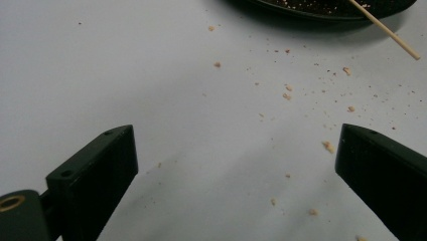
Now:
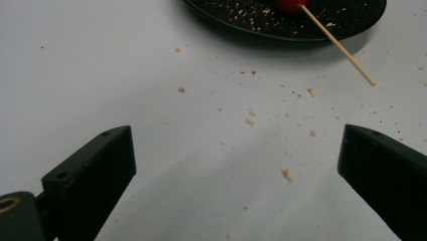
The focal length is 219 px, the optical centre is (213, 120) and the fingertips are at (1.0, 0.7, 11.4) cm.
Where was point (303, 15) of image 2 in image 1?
out of view
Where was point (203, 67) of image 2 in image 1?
[237, 45]
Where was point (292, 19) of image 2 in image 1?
[325, 1]
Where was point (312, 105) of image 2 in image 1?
[349, 83]
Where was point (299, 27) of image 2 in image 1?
[333, 8]
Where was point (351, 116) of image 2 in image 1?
[390, 95]
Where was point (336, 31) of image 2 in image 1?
[372, 11]
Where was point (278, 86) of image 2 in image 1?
[313, 65]
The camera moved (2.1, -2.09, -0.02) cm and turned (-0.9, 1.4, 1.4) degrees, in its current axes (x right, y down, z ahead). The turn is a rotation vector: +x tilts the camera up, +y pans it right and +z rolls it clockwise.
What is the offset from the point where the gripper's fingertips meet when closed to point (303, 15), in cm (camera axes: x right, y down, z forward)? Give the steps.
Same point in image 1: out of view, so can't triangulate
Estimated depth ≈ 19.8 cm
Right of the camera = (x - centre x) × depth / focal length = (303 - 213) × 19.8 / 219 = 8.1 cm
Down from the camera = (y - centre y) × depth / focal length = (15 - 120) × 19.8 / 219 = -9.5 cm
From the fingertips = (right, down, depth) - fingertips = (8.1, -9.5, 19.8) - (1.0, 0.7, 11.4) = (7.1, -10.2, 8.4) cm
Is that point where the fingertips would close? no
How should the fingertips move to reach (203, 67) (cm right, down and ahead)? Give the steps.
Same point in image 1: (237, 45)
Lens distortion: small
Without the rotation = (237, 45) rotated by (0.9, -1.4, -1.4) degrees = (230, 41)
Parallax in x = 230 - 203 = 27 px
Pixels from centre = 230 - 213 = 17 px
Depth = (focal length × move right - pixels from centre × move ahead) / parallax = (219 × 2.1 - 17 × (-0.02)) / 27 = (459.9 - (-0.34)) / 27 = 460.24 / 27 = 17.0 cm
Right of the camera = (x - centre x) × depth / focal length = (203 - 213) × 17.0 / 219 = -0.8 cm
Down from the camera = (y - centre y) × depth / focal length = (67 - 120) × 17.0 / 219 = -4.1 cm
From the fingertips = (right, down, depth) - fingertips = (-0.8, -4.1, 17.0) - (1.0, 0.7, 11.4) = (-1.8, -4.8, 5.6) cm
Is that point where the fingertips would close? no
